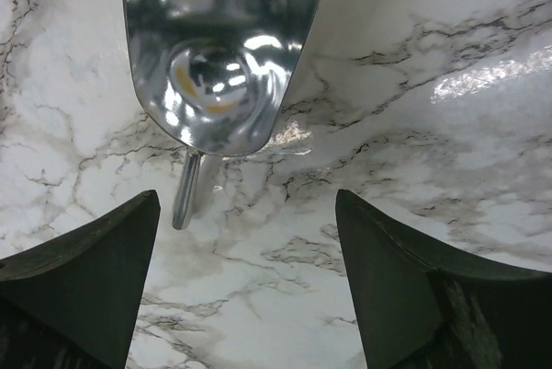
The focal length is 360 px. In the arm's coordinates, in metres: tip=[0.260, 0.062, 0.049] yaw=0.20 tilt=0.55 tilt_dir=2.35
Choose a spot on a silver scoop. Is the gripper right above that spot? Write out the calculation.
Silver scoop: pixel (219, 0)
Spot straight below the gripper: (271, 159)
Error right in the picture ≈ 0.000 m
Error up in the picture ≈ 0.076 m
Picture right, in the arm's axes = (cos(yaw), sin(yaw)) = (cos(0.20), sin(0.20)) = (0.980, 0.199)
Picture up, in the arm's axes = (-sin(yaw), cos(yaw)) = (-0.199, 0.980)
Move = error right × picture right + error up × picture up = 0.000 × (0.980, 0.199) + 0.076 × (-0.199, 0.980) = (-0.015, 0.074) m
Goal = tip + move = (0.260, 0.062) + (-0.015, 0.074) = (0.245, 0.136) m
Distance to move = √((-0.015)² + 0.074²) = 0.076 m
Lined up (within 0.02 m)? 0.076 ≥ 0.02, so no
